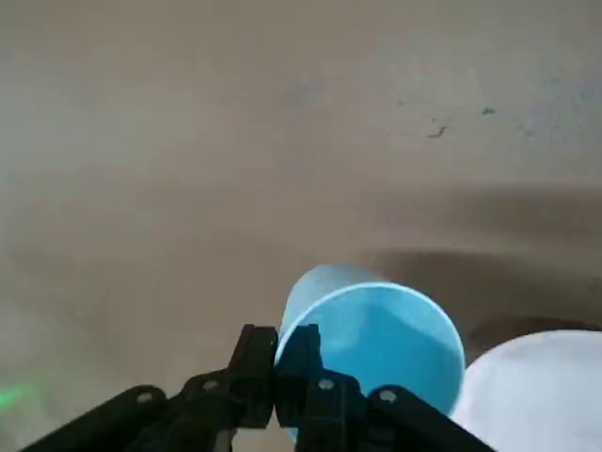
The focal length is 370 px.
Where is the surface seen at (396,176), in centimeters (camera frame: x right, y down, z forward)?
(7.4, -4.2, 29.0)

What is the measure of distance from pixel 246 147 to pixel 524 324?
27.8 cm

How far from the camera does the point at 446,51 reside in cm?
25.5

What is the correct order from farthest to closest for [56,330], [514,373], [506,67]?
[56,330] > [514,373] > [506,67]

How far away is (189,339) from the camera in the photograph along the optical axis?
0.452 metres

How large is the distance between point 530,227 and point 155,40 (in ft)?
1.293

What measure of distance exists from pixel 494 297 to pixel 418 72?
0.581 ft

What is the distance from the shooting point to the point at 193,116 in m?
0.377

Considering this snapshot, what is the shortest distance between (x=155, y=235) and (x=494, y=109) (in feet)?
1.241

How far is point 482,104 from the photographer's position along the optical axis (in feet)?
0.825

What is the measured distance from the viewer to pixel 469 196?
0.875ft

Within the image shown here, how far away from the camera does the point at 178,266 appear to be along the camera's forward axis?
43.5 cm

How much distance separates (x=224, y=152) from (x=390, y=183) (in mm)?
172

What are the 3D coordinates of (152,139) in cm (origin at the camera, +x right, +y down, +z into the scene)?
(-17.2, -10.3, 41.3)

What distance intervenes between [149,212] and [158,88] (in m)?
0.143

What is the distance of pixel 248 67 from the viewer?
1.096 ft

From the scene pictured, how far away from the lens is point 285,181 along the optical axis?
1.113ft

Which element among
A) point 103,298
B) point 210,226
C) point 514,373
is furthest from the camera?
point 103,298

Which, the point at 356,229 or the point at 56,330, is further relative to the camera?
the point at 56,330

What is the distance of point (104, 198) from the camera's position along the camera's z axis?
0.478 meters

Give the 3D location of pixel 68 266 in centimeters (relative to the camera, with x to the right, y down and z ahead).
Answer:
(-36.5, 5.7, 55.8)

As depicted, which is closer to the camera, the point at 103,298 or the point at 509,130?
the point at 509,130

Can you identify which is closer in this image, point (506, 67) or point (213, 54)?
point (506, 67)
